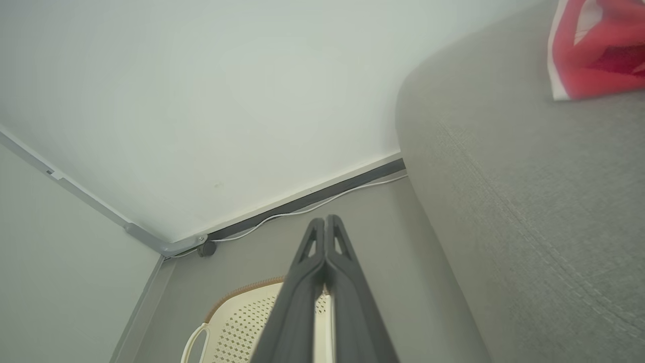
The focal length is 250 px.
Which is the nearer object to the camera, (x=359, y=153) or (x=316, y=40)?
(x=316, y=40)

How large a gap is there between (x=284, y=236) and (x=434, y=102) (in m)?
0.641

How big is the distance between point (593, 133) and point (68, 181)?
118.0 centimetres

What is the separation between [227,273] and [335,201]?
0.454 m

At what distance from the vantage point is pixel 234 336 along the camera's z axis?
1.868 feet

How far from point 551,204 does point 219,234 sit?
1018mm

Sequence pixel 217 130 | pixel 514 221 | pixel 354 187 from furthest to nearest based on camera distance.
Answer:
pixel 354 187
pixel 217 130
pixel 514 221

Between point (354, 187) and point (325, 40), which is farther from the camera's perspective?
point (354, 187)

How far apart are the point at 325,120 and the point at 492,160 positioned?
0.523 m

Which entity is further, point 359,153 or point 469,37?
point 359,153

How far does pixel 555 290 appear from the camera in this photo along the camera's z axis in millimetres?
162

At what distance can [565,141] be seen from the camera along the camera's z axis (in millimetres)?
193

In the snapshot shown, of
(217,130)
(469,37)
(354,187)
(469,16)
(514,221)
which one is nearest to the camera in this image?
(514,221)

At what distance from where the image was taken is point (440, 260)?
1.818 ft

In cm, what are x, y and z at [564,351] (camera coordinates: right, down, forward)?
(16.8, 10.4, 15.7)

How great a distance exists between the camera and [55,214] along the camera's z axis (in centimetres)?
70.4

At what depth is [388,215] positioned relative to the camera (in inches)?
28.20

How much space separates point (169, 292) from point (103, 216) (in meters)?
0.360

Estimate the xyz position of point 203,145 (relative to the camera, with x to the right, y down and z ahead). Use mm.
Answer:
(-349, -162, 735)

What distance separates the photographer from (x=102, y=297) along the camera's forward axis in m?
0.748

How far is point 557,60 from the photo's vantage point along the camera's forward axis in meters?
0.216

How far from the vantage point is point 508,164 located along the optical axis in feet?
0.722

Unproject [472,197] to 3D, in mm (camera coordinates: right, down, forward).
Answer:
(154, -2, 246)
